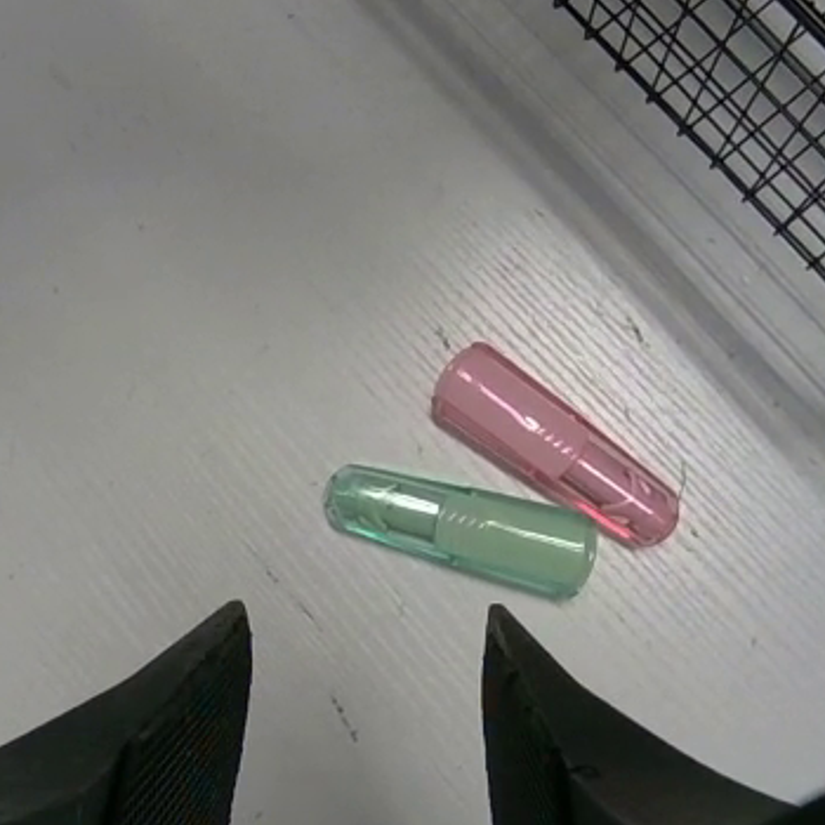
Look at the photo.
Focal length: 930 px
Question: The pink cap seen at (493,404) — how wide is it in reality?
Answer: 1.0 inches

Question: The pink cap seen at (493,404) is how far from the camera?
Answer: 11.2 inches

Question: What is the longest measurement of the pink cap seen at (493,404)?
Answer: 3.3 inches

